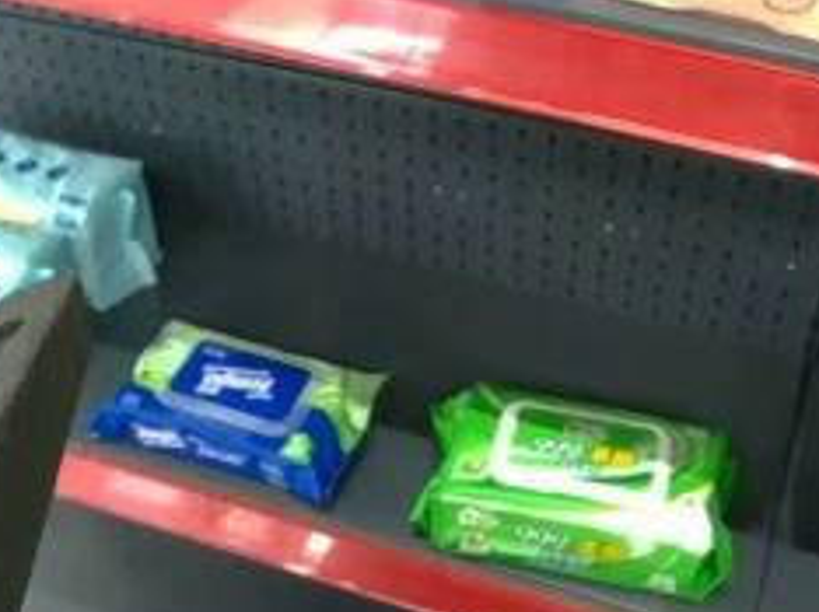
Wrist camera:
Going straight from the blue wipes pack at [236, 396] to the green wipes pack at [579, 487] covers 23.9cm.
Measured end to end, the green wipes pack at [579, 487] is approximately 17.4cm.
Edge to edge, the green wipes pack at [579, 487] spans 10.9cm.
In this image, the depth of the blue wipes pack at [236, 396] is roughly 76.6cm.
